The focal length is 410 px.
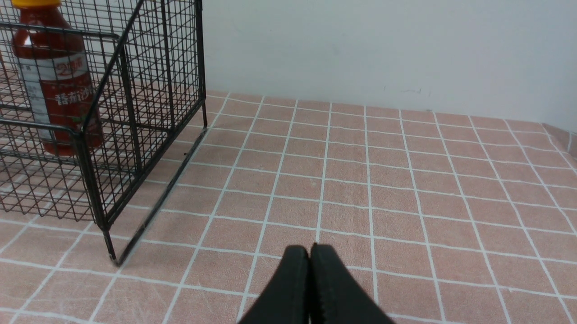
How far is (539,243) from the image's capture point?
15.57 inches

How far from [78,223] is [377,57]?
451mm

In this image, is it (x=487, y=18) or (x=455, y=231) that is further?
(x=487, y=18)

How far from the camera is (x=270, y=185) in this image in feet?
1.44

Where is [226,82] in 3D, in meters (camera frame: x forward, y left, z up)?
(0.650, 0.099, 0.134)

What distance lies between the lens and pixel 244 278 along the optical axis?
329 millimetres

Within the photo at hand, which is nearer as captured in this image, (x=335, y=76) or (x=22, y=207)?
(x=22, y=207)

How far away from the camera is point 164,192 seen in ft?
1.36

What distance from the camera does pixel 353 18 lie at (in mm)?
572

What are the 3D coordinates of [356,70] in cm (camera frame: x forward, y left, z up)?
(61.8, -10.2, 14.5)

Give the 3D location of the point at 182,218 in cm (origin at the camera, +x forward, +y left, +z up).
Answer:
(38.2, 9.9, -4.9)

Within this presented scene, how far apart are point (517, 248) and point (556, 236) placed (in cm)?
5.7

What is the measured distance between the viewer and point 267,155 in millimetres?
490

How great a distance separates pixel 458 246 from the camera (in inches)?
15.00

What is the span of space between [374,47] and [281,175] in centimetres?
26.4

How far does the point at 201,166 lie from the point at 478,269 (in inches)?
11.66

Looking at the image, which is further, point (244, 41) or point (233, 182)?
point (244, 41)

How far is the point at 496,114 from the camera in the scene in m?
0.64

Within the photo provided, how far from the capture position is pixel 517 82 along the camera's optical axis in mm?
605

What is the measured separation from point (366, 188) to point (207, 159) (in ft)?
0.60

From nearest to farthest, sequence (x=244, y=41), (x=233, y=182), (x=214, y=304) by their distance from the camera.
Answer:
(x=214, y=304) → (x=233, y=182) → (x=244, y=41)

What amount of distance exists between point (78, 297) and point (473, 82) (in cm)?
57.4

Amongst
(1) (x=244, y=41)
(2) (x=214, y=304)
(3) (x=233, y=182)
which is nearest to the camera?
(2) (x=214, y=304)
